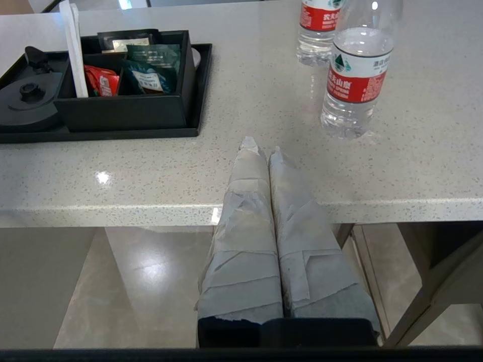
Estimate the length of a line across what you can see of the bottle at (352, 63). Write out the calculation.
Real span ≈ 6.2 cm
Endpoints: (330, 58), (386, 72)
Span in the image = √((386 − 330)² + (72 − 58)²) = 58 px
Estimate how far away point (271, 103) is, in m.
0.472
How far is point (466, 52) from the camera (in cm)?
52.9
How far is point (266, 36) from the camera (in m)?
0.601
